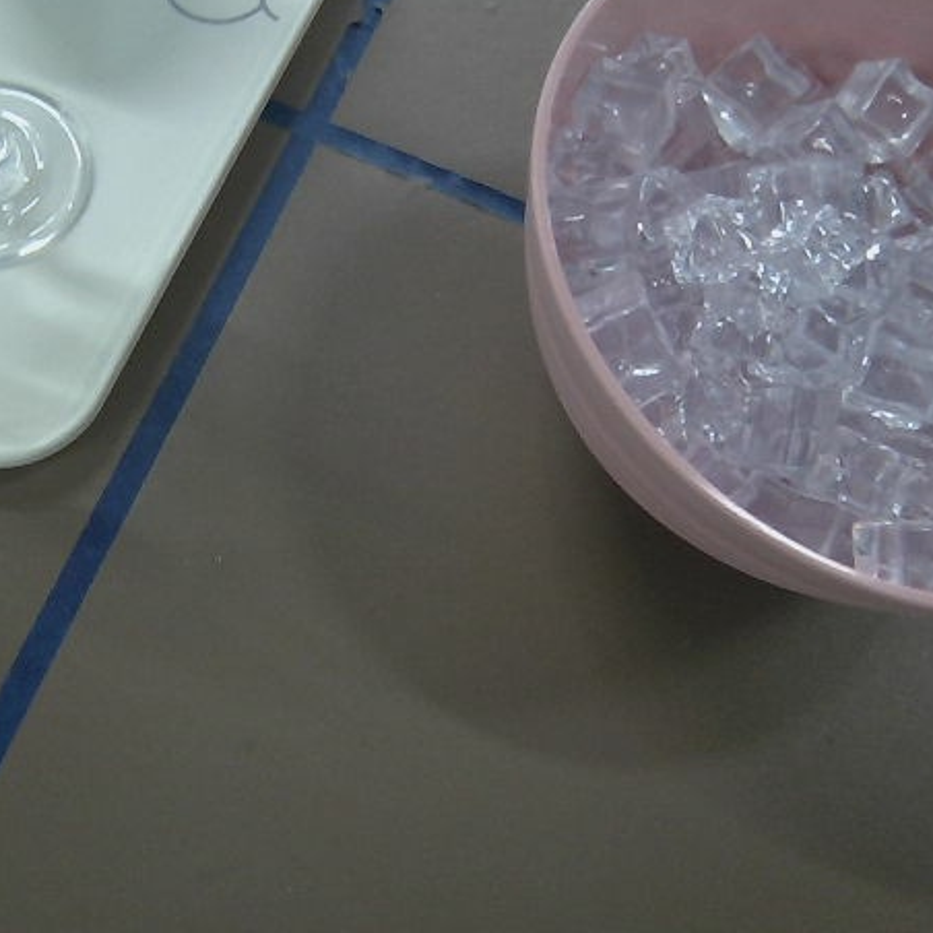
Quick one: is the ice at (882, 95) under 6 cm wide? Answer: Yes.
